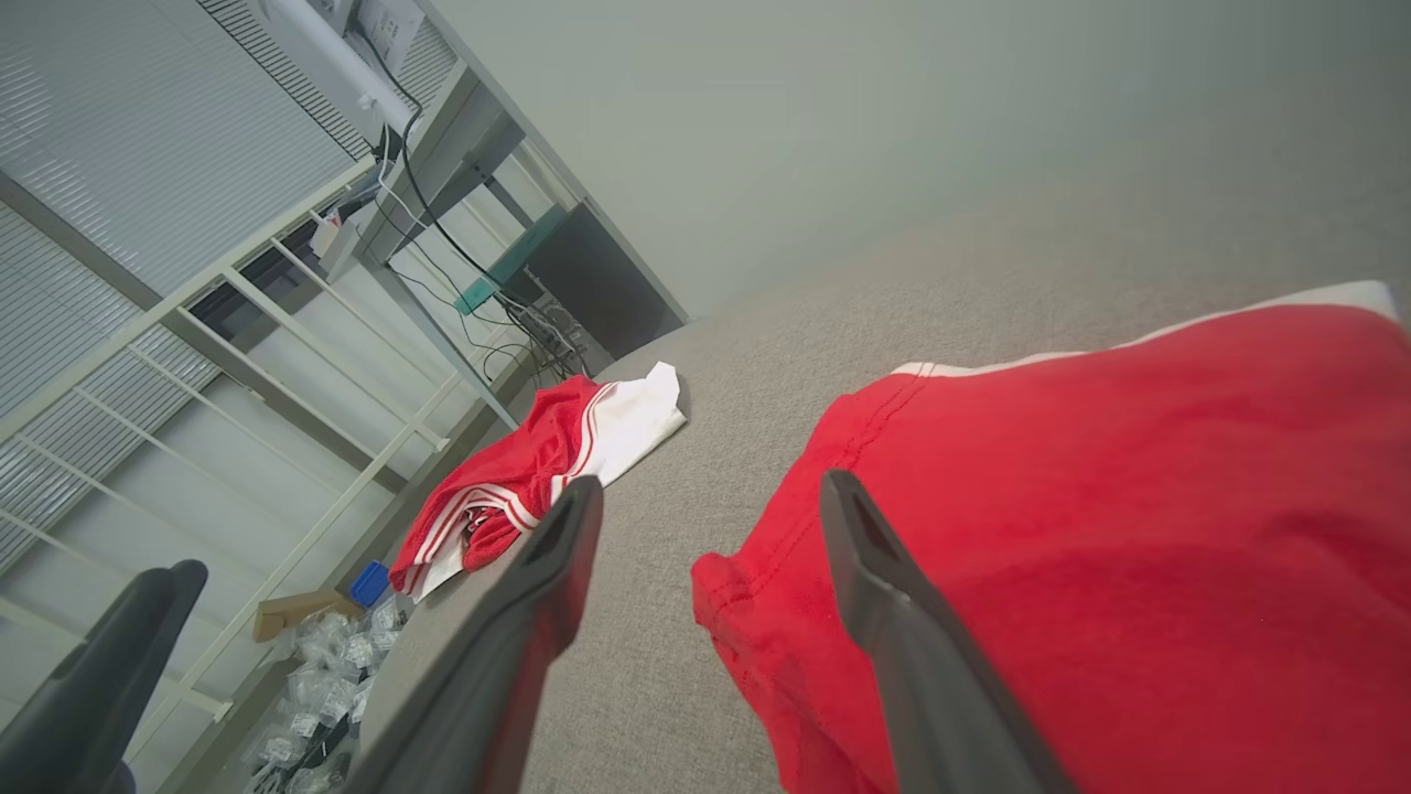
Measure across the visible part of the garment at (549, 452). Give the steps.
True span ≈ 28.0 cm
Opposite edges: (400, 551), (674, 370)
Span in pixels = √((674 - 400)² + (551 - 370)²) = 328 px
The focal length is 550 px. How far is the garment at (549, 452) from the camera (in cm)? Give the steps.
Depth = focal length · true span / span in pixels = 550 · 28.0 / 328 = 47.0 cm
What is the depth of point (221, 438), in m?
1.880
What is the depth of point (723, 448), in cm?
32.2
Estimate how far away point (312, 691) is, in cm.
137.8
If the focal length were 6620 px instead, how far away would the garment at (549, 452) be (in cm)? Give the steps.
Depth = focal length · true span / span in pixels = 6620 · 28.0 / 328 = 565.1 cm
